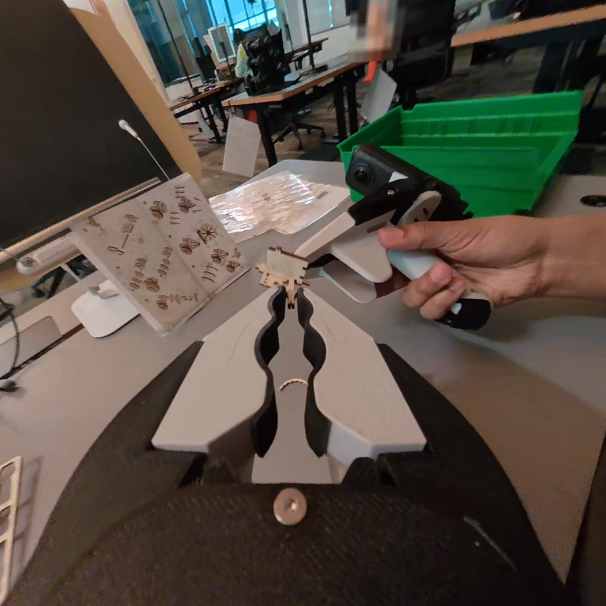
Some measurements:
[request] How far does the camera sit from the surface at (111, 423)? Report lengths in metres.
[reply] ~0.066 metres
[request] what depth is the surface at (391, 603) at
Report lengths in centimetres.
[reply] ~3.8 centimetres
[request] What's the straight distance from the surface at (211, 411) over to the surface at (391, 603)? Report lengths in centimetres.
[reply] ~5.0 centimetres
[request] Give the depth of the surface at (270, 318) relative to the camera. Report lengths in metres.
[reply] ~0.106 metres
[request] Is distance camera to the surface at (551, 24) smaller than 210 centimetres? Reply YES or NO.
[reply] YES
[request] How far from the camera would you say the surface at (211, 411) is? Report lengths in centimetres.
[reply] ~7.0 centimetres
